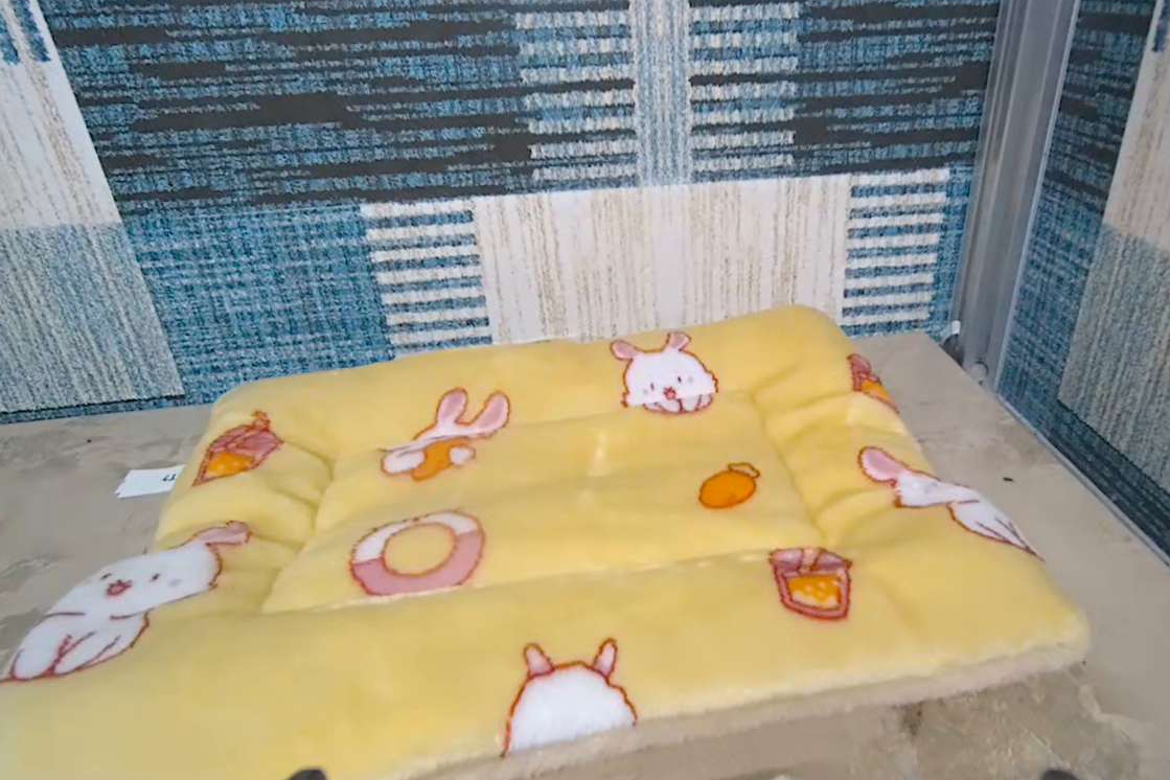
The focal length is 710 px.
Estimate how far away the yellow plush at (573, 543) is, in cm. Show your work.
Real size ≈ 34.8 cm
Edges: (8, 668), (928, 465)
Size in the image = √((928 − 8)² + (668 − 465)²) = 942 px
Distance from the camera = focal length × real size / size in the image = 710 × 34.8 / 942 = 26.2 cm
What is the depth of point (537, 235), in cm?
47.4
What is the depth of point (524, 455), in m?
0.35
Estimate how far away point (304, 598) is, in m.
0.26
